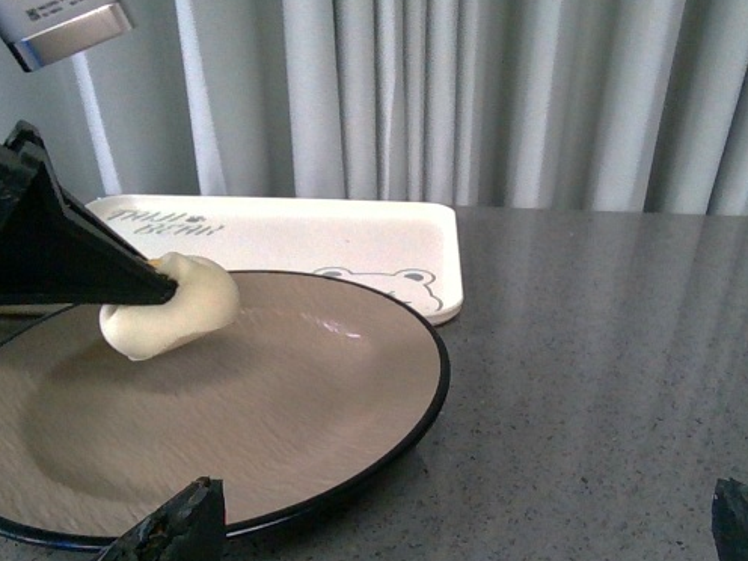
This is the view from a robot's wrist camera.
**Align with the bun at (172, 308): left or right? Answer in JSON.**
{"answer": "left"}

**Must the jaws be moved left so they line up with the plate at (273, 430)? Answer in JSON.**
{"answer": true}

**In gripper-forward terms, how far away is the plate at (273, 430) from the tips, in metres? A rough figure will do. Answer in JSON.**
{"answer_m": 0.16}

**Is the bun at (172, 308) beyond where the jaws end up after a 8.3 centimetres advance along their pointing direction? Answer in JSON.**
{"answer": true}

